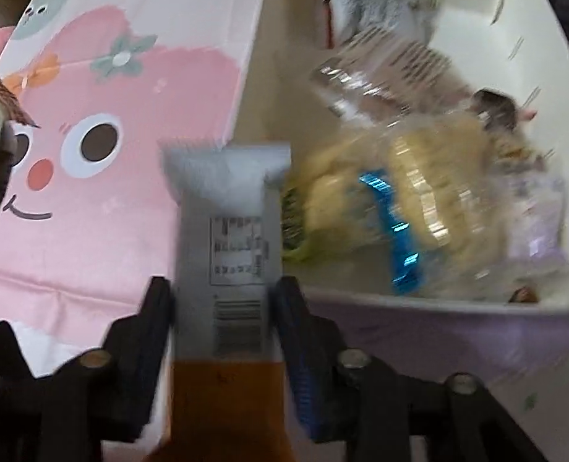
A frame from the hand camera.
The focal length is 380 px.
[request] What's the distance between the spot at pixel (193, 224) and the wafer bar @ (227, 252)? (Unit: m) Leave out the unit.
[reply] 0.014
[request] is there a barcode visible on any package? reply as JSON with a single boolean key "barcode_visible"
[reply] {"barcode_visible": true}
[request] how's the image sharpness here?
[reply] soft and a bit blurry
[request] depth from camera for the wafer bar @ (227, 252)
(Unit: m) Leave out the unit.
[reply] 0.120
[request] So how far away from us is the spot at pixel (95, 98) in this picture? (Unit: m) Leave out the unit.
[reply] 0.328
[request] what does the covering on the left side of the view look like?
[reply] It's a pink and white cartoon print with a smiling face and flowers.
